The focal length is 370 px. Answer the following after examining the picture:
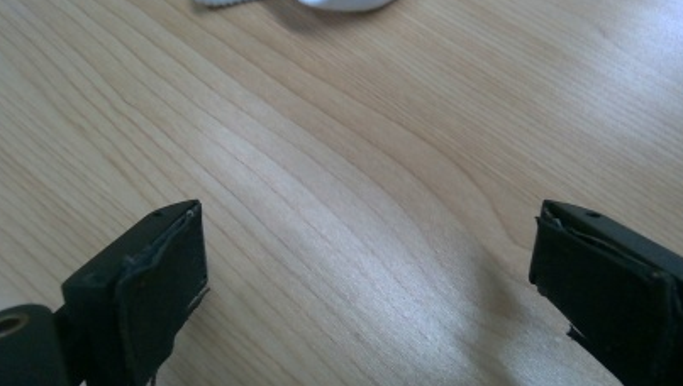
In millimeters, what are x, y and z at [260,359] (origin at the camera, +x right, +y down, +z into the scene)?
(-23, 46, 101)

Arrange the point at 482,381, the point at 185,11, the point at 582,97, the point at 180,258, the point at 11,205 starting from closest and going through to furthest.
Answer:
the point at 180,258 → the point at 482,381 → the point at 11,205 → the point at 582,97 → the point at 185,11

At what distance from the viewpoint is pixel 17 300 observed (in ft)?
0.350

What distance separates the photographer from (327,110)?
0.139 metres

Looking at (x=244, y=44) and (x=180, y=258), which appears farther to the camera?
(x=244, y=44)

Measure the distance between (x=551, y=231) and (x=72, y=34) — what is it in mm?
195

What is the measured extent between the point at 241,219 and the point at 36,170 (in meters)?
0.077

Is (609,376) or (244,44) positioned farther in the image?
(244,44)

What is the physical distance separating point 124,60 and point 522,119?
0.526 ft

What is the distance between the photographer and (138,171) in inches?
5.00

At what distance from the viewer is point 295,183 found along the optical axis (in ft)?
0.412

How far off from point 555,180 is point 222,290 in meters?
0.115

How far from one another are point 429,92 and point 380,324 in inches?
3.49

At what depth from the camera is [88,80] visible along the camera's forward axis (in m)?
0.145

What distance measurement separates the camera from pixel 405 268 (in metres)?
0.113

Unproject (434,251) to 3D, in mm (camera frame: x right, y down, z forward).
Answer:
(29, 18, 115)

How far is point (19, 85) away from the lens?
0.472 feet

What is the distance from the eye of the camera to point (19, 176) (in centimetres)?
12.5

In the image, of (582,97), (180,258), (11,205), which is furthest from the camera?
(582,97)

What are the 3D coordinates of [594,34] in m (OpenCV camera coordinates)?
(0.108, -0.068, 0.159)

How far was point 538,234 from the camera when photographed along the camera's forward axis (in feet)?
0.275

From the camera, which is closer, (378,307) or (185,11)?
(378,307)

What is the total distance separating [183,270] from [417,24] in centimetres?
14.0
